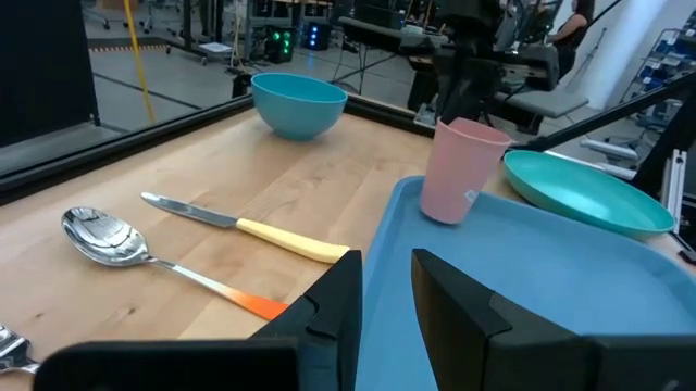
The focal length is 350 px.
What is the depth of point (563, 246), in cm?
45.2
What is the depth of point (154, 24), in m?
4.086
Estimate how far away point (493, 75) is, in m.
0.374
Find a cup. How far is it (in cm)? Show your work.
Position in the image: (457, 173)
Edge pixels: (444, 223), (478, 122)
Apparent size = sqrt((478 - 444)^2 + (223 - 122)^2) = 107 px
True size ≈ 12.2 cm
Depth = focal length * true size / apparent size = 350 * 12.2 / 107 = 39.9 cm
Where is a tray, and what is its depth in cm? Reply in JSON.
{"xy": [544, 284], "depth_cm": 36.9}
